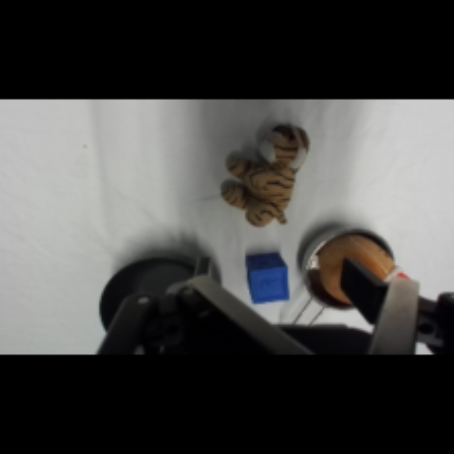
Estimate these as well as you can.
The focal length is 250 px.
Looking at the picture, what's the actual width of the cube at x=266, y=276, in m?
Approximately 0.060 metres.

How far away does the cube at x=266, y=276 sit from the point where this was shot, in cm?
Approximately 35.9 centimetres.

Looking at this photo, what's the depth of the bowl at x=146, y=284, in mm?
Approximately 404 millimetres.

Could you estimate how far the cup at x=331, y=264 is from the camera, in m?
Approximately 0.357 metres.

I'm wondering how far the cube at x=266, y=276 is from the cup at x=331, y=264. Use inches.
Approximately 3.8 inches.

